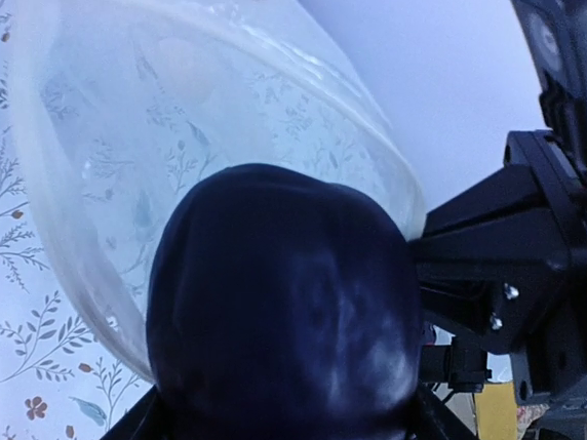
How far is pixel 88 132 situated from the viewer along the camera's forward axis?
235 millimetres

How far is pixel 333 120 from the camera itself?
49.2 cm

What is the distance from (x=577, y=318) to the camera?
8.3 cm

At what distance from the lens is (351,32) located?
0.522 metres

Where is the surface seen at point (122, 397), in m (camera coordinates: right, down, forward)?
(-0.124, 0.129, 0.212)

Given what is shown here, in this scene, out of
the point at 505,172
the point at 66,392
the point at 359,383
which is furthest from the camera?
the point at 66,392

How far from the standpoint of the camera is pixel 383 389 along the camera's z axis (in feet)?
0.226

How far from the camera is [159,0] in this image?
306 mm

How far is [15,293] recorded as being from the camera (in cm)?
17.5

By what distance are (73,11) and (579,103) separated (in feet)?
1.156

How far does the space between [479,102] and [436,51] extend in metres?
0.103

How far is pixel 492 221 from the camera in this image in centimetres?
9.9

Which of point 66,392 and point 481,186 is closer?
point 481,186

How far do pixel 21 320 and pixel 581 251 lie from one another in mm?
284

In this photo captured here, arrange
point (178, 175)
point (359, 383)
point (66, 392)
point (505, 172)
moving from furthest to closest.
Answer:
1. point (178, 175)
2. point (66, 392)
3. point (505, 172)
4. point (359, 383)

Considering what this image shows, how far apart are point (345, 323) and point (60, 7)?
1.110ft

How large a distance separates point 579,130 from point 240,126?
32.9 cm

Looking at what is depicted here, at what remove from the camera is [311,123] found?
1.479 ft

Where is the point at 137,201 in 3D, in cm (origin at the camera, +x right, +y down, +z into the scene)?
(-12.3, -1.5, 25.7)

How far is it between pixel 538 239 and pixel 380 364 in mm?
62

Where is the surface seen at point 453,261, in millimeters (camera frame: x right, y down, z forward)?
(49, 13, 100)

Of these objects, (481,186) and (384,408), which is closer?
(384,408)

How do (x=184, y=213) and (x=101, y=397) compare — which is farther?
(x=101, y=397)
